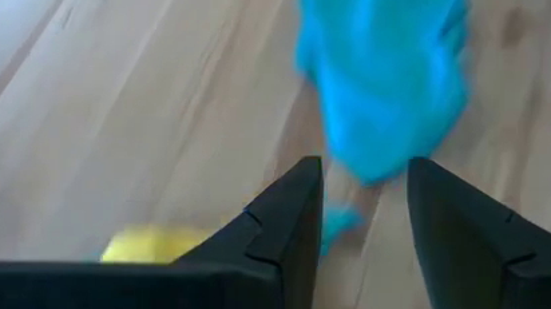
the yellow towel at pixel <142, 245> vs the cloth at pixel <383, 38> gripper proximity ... The yellow towel.
